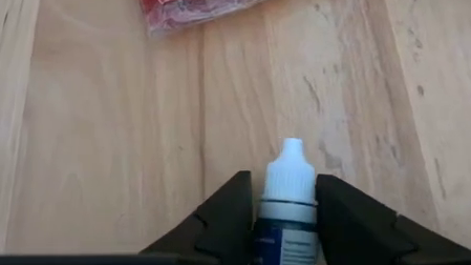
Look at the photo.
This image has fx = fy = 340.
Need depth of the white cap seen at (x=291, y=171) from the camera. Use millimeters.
91 mm

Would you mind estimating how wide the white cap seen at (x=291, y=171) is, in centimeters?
1.3 cm

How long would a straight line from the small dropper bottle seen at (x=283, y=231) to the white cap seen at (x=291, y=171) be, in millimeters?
16 mm

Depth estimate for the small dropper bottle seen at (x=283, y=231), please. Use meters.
0.086 m

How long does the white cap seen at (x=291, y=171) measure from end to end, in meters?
0.018 m

